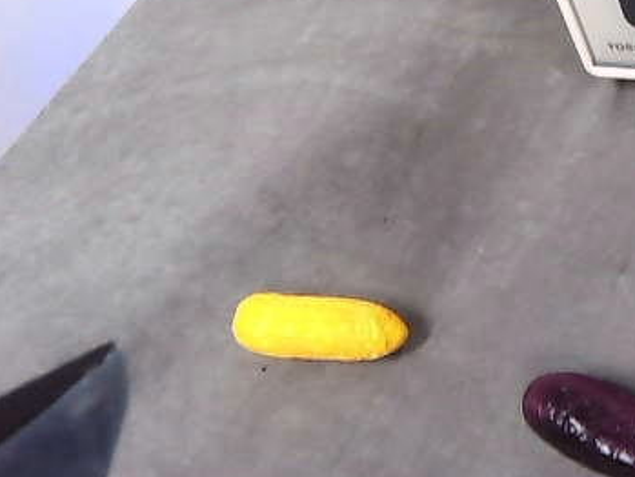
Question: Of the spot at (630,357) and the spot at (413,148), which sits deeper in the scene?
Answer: The spot at (413,148)

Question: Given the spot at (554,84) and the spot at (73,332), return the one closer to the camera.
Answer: The spot at (554,84)

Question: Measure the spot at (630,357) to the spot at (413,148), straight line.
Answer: 25.6 cm

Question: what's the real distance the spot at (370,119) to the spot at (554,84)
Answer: 16.1 cm

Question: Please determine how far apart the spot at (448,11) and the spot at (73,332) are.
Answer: 42.7 cm

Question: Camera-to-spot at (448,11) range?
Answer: 72.1 cm

